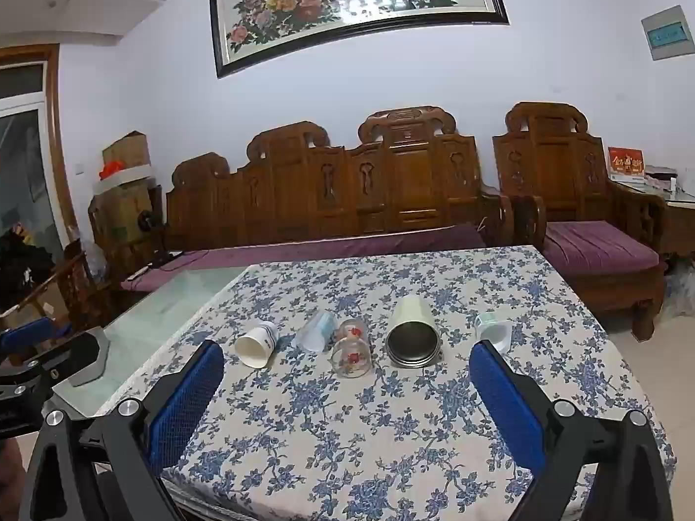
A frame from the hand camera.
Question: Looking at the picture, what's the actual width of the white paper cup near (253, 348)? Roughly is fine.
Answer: About 6 cm, judging by the image.

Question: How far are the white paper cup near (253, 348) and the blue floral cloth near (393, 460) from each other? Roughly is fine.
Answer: 32 cm

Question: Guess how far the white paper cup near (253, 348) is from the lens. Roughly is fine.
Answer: Roughly 53 cm from the viewpoint.

